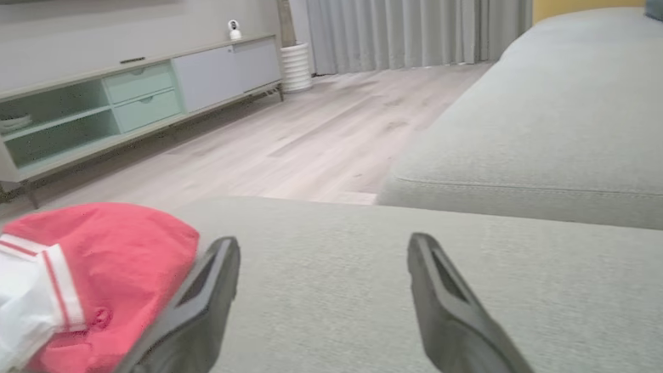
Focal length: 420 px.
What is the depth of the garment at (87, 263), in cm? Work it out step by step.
Physical size: about 14.0 cm
Edge pixels: (31, 369), (120, 204)
Apparent size = sqrt((120 - 31)^2 + (369 - 204)^2) = 187 px
Depth = focal length * physical size / apparent size = 420 * 14.0 / 187 = 31.4 cm
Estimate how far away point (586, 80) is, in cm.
77.6
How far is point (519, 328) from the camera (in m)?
0.240
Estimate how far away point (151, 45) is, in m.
2.628
